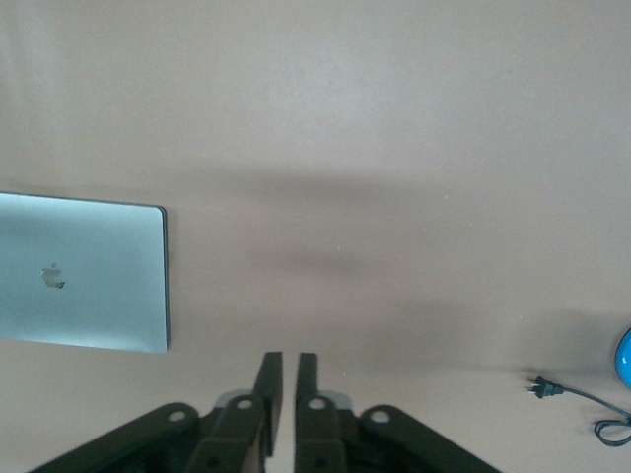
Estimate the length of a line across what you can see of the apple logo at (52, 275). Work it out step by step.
True size ≈ 3.1 cm
Endpoints: (48, 268), (60, 288)
Size in the image = √((60 − 48)² + (288 − 268)²) = 23 px
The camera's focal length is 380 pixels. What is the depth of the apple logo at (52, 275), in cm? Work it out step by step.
Distance from the camera = focal length × true size / size in the image = 380 × 3.1 / 23 = 51.2 cm
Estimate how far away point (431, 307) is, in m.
0.52
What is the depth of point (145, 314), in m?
0.52
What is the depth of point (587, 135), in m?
0.45
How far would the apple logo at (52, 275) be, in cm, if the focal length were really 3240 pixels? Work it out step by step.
Distance from the camera = focal length × true size / size in the image = 3240 × 3.1 / 23 = 436.7 cm
